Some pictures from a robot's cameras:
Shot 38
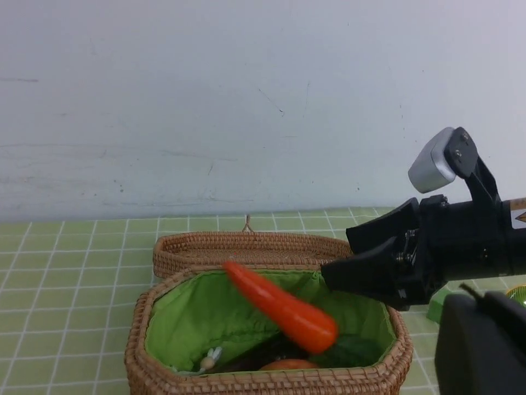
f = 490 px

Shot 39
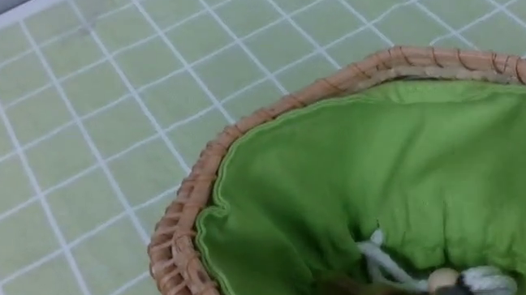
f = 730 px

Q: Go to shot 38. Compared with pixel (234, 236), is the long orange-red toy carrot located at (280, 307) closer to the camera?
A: Yes.
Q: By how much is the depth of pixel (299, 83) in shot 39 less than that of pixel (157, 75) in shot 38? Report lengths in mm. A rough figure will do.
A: 203 mm.
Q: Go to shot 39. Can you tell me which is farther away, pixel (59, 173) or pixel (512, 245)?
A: Pixel (59, 173).
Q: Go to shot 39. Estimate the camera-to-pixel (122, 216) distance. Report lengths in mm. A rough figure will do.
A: About 444 mm.
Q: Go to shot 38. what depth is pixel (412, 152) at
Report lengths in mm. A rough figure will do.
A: About 823 mm.
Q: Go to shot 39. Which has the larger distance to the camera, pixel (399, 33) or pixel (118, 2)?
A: Pixel (118, 2).
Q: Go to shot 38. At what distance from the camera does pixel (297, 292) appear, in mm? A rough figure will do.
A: About 540 mm.
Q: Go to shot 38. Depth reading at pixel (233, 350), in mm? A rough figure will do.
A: About 539 mm.
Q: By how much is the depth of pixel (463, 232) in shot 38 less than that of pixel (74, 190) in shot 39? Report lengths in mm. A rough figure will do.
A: 107 mm.
